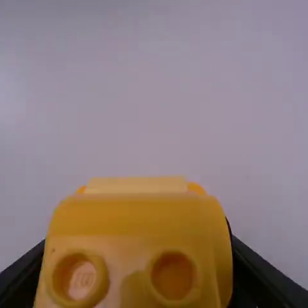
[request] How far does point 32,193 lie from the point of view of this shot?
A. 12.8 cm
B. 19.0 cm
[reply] A. 12.8 cm
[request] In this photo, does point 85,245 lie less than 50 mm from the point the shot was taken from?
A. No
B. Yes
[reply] A. No
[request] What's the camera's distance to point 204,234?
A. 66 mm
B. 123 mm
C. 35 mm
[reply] A. 66 mm
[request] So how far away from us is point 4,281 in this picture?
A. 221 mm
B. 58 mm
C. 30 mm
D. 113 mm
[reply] B. 58 mm
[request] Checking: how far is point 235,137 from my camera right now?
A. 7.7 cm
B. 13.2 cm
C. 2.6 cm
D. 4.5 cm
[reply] B. 13.2 cm
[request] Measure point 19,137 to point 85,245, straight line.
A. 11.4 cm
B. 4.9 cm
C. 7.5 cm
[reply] A. 11.4 cm
